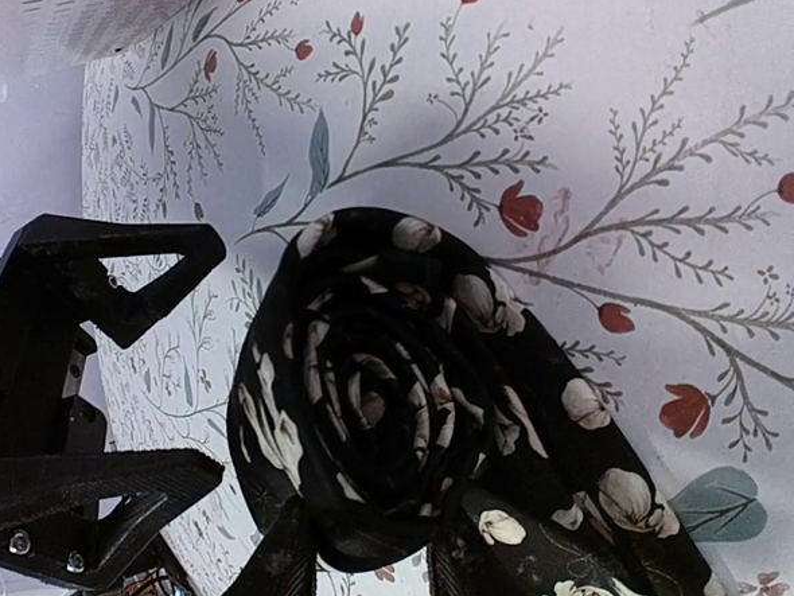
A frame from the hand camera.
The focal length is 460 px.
To center the gripper's aim on the black cloth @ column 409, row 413, which vertical direction in the camera picture? To point straight at the black cloth, the robot's hand shifts in its camera picture up.
Determine how far the end effector tips are from the white basket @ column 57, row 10. A rough figure will do. The white basket sits 8 inches from the gripper's fingertips.
At what distance from the camera does the black cloth appear? A rough figure will do. From the lens, the black cloth is about 4 inches away.
